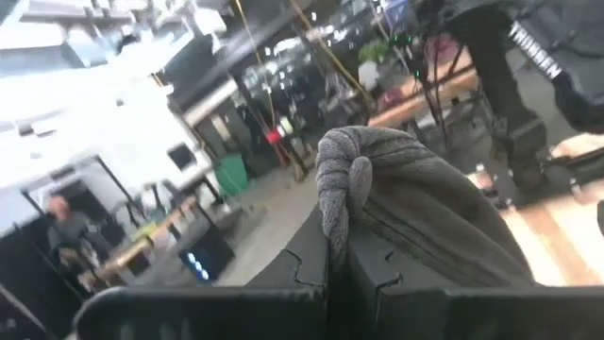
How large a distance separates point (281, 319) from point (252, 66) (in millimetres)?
5041

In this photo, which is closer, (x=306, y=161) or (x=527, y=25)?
(x=527, y=25)

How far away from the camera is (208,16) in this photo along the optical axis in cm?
449.8

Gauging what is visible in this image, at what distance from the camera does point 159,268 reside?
11.328 feet

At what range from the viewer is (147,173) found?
4.111 m

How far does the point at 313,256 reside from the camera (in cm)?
7.1

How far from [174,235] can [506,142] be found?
4070 mm

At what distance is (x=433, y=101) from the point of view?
1.757m

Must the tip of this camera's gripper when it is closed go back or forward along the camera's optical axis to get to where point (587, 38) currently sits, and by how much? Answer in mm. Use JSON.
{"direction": "forward", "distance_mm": 272}

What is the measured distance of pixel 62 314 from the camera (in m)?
3.072

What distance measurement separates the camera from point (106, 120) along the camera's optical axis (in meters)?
3.986

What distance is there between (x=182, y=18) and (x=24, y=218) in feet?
9.866

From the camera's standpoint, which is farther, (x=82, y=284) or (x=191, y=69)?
(x=191, y=69)

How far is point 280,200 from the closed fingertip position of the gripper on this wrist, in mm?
4687

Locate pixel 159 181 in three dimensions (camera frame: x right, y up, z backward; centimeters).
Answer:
(-198.3, -12.0, -416.9)

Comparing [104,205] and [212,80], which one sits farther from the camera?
[212,80]

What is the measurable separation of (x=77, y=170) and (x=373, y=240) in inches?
174.10

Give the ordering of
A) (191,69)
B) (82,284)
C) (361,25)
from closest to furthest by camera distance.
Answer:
(82,284), (361,25), (191,69)

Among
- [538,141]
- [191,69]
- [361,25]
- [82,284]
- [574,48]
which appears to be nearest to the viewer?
[574,48]

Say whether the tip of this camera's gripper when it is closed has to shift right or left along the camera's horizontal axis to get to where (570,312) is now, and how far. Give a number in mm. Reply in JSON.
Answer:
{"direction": "right", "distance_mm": 22}

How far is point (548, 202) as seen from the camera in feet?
1.893

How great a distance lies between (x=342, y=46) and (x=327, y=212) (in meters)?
4.724

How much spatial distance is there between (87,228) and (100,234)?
0.156 metres

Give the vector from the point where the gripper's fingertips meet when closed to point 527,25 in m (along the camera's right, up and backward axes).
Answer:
(0.295, 0.221, -0.303)

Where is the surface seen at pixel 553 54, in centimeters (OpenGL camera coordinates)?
(32.6, 15.5, -39.5)

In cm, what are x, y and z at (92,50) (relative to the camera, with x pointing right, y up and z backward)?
(-229.9, 133.4, -329.4)

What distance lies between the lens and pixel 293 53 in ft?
15.073
